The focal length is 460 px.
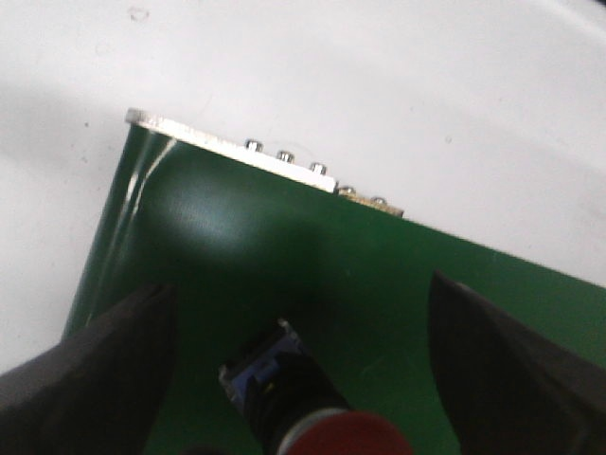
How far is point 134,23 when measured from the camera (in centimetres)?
22.5

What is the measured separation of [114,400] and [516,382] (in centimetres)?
7.2

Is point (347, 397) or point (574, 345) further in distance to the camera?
point (574, 345)

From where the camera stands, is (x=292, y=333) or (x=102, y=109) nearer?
(x=292, y=333)

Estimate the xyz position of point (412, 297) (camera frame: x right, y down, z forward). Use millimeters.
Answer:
(46, 39, 198)

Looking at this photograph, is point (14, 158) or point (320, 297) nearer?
point (320, 297)

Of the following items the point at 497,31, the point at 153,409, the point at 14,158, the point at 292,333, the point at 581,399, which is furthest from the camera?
the point at 497,31

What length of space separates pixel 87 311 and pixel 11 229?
0.083 m

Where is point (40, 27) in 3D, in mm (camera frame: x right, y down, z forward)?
(-120, -81, 213)

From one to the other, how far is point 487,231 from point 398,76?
0.111 m

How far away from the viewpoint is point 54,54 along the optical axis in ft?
0.706

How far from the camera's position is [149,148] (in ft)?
0.535

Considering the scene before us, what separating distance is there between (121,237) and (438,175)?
187mm

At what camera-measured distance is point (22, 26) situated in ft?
0.691

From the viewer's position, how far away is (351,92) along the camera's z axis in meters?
0.260

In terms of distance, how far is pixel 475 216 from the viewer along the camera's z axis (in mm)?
288

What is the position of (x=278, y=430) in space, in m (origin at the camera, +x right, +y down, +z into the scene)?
(-0.007, 0.063, 0.132)

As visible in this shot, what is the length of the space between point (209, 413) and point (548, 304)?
159 millimetres

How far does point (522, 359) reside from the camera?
8.1cm

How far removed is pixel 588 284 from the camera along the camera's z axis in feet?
0.734

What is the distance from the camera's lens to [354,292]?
0.625ft

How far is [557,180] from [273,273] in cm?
22.1

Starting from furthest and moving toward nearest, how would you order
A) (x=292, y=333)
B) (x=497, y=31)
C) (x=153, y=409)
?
(x=497, y=31), (x=292, y=333), (x=153, y=409)
